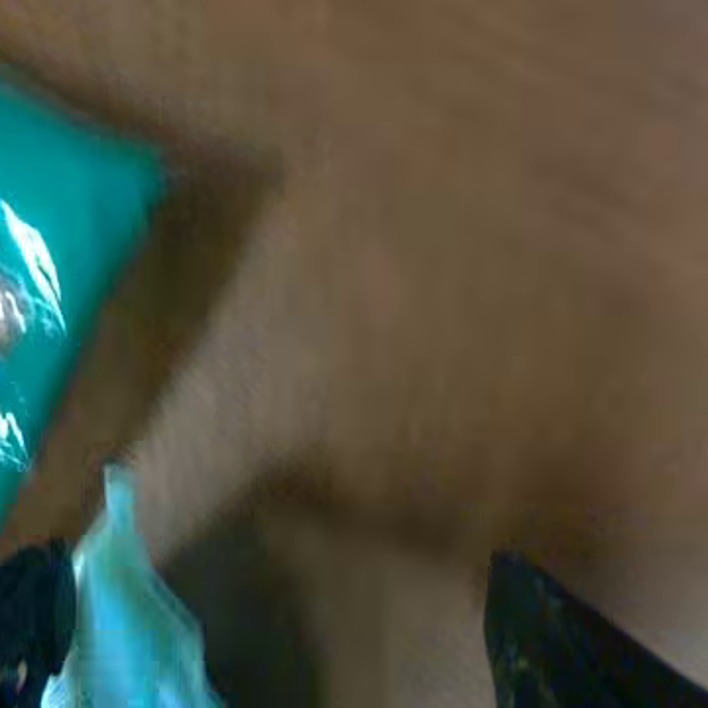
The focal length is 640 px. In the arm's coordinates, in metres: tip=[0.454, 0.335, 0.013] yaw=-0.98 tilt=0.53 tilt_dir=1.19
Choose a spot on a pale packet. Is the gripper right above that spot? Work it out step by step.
Pale packet: at (140, 630)
Spot straight below the gripper: (298, 547)
Error right in the picture ~ -0.018 m
Error up in the picture ~ -0.007 m
Picture right, in the arm's axes = (cos(yaw), sin(yaw)) = (cos(-0.98), sin(-0.98)) = (0.557, -0.830)
Picture up, in the arm's axes = (-sin(yaw), cos(yaw)) = (0.830, 0.557)
Move = error right * picture right + error up * picture up = -0.018 * (0.557, -0.830) + (-0.007) * (0.830, 0.557) = (-0.016, 0.011) m
Goal = tip + move = (0.454, 0.335) + (-0.016, 0.011) = (0.438, 0.346) m
Distance to move = sqrt((-0.016)**2 + 0.011**2) = 0.019 m
Lined up (within 0.02 m)? 0.019 < 0.02, so yes
